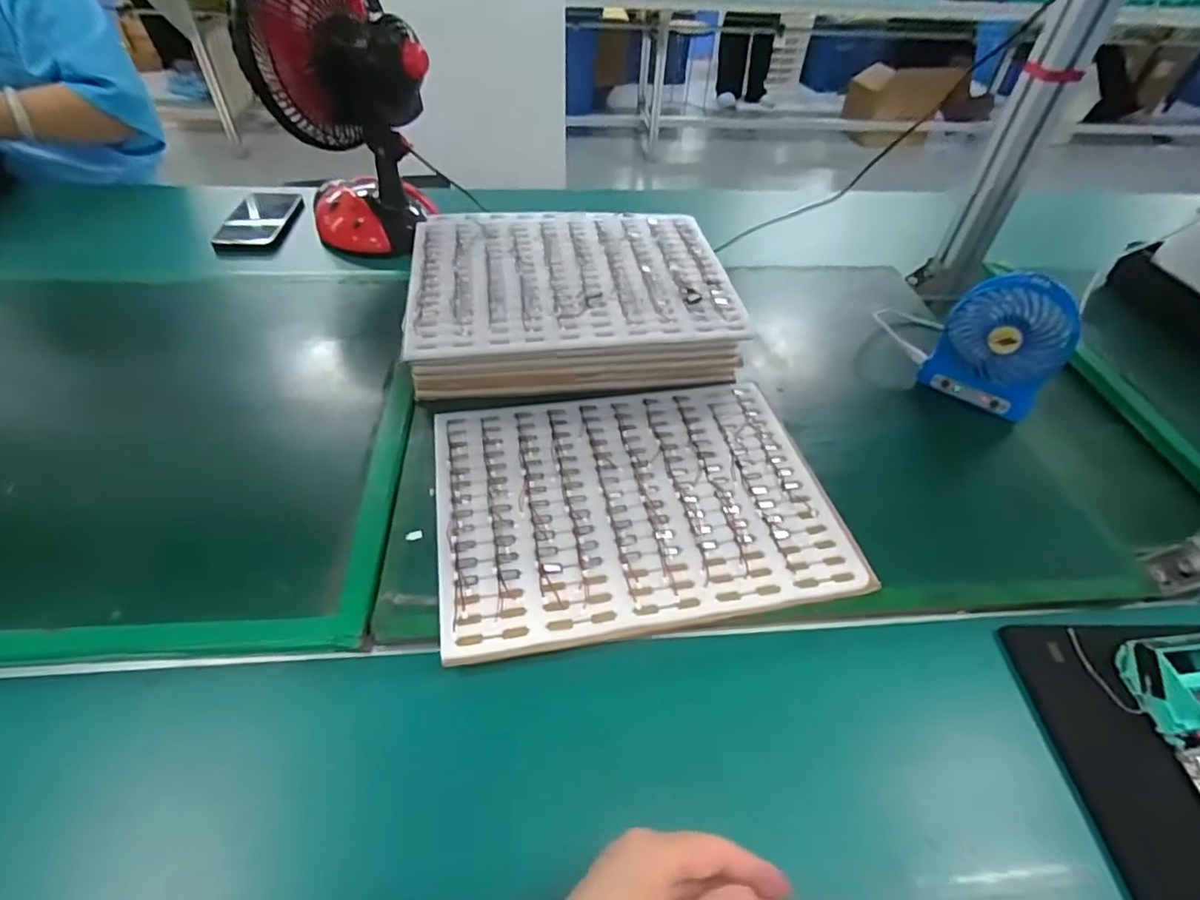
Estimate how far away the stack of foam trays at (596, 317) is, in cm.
63.8
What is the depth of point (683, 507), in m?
0.50
